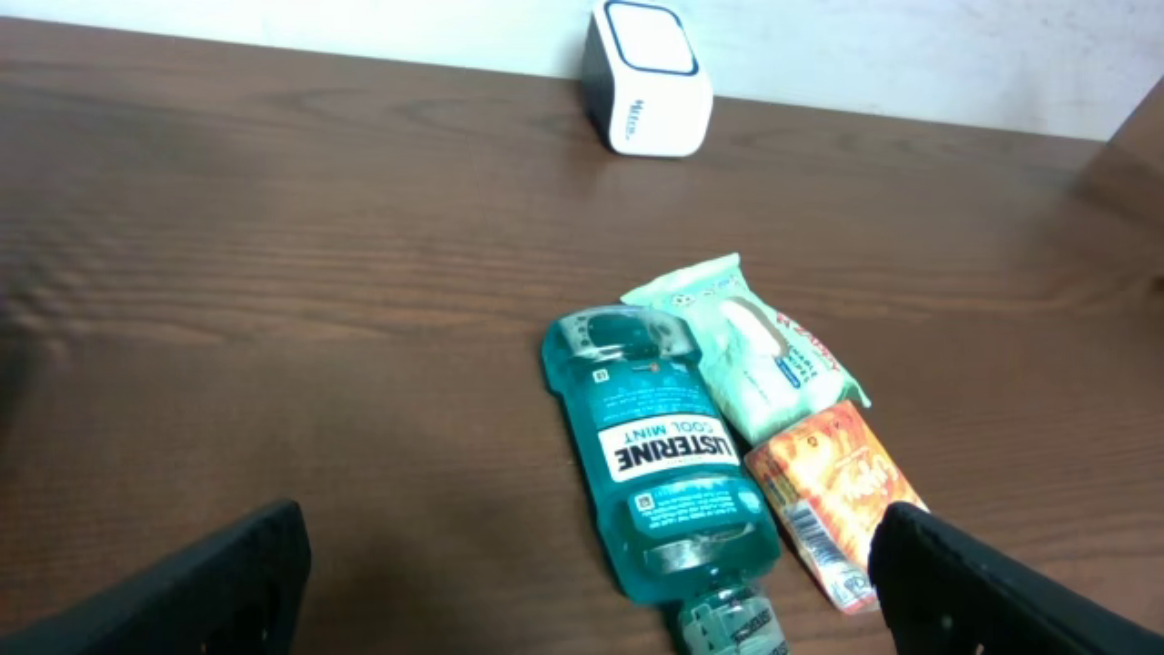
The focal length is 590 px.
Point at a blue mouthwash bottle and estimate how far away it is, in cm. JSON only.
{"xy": [684, 519], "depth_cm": 21.1}
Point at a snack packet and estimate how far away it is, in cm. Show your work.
Position in the image: (830, 479)
Endpoints: (794, 543), (898, 469)
Apparent size = √((898 − 794)² + (543 − 469)²) = 128 px
Actual size ≈ 5.3 cm
Depth = focal length × actual size / apparent size = 590 × 5.3 / 128 = 24.4 cm
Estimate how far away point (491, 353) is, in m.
0.301
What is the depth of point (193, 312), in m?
0.280
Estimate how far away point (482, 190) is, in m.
0.407
